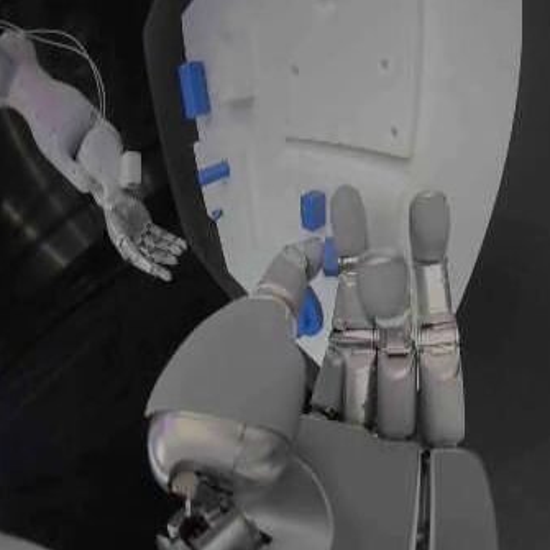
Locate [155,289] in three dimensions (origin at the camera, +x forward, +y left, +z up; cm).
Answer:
(113.7, 64.9, -5.6)

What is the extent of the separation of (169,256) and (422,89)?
454mm

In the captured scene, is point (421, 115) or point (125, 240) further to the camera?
point (125, 240)

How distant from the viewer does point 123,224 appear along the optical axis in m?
0.36

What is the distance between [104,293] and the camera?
1077mm

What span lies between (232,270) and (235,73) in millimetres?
322

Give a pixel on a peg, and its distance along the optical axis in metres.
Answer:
(314, 207), 0.163 metres

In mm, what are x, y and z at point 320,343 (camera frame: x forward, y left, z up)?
(276, -58, -70)

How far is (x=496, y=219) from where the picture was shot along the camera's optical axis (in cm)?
8.2

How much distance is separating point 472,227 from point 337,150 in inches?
3.90

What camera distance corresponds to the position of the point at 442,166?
9.6 centimetres

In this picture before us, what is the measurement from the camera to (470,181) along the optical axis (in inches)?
3.36

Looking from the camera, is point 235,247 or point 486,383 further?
point 235,247

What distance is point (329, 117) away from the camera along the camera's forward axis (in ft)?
0.45

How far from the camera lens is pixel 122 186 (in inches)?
14.02

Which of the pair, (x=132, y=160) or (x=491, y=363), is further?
(x=132, y=160)

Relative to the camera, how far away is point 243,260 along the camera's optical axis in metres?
0.39

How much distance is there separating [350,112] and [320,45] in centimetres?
4.4
